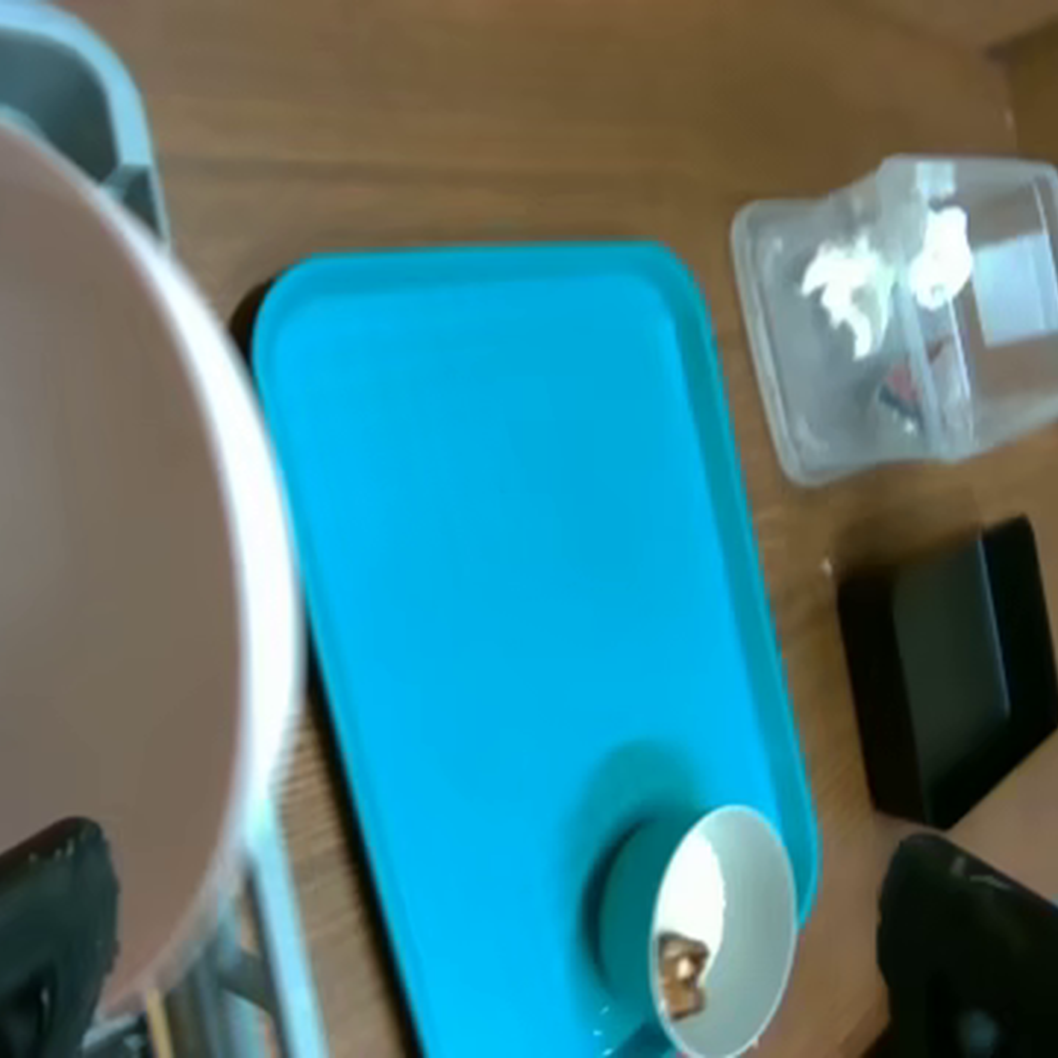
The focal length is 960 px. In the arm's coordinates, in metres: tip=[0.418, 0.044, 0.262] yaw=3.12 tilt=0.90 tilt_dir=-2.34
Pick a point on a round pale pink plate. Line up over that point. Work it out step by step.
Round pale pink plate: pixel (1, 577)
Going straight down, the gripper lands at: (76, 771)
Gap right in the image ≈ -0.013 m
Gap up in the image ≈ 0.040 m
Image right, in the arm's axes = (cos(yaw), sin(yaw)) = (cos(3.12), sin(3.12)) = (-1.000, 0.022)
Image up, in the arm's axes = (-sin(yaw), cos(yaw)) = (-0.022, -1.000)
Move = gap right * image right + gap up * image up = -0.013 * (-1.000, 0.022) + 0.040 * (-0.022, -1.000) = (0.012, -0.040) m
Target = tip + move = (0.418, 0.044) + (0.012, -0.040) = (0.430, 0.004) m
Distance to move = sqrt(0.012^2 + (-0.040)^2) = 0.042 m
Lined up already (within 0.02 m)? 0.042 >= 0.02, so no
